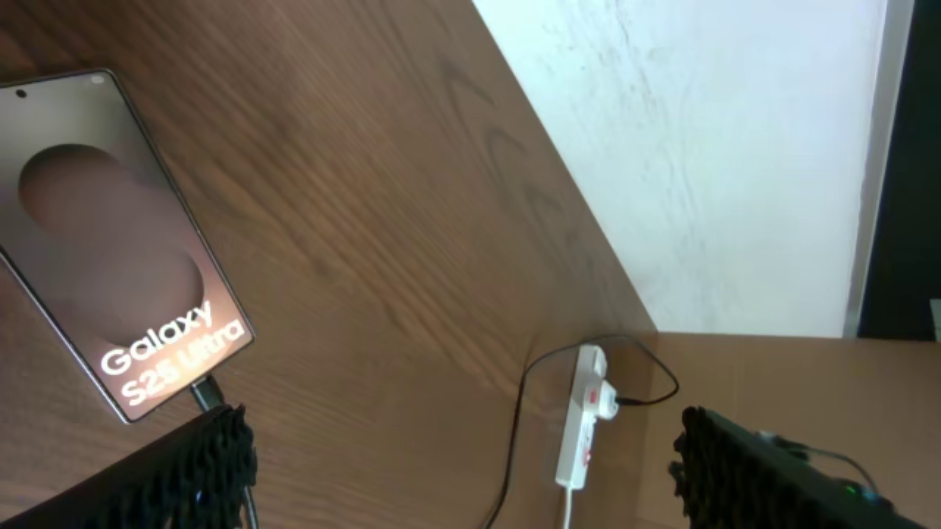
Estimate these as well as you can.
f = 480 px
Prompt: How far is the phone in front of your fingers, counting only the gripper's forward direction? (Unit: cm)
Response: Approx. 13.8 cm.

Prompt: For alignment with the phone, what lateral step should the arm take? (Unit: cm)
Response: Left: 17.8 cm.

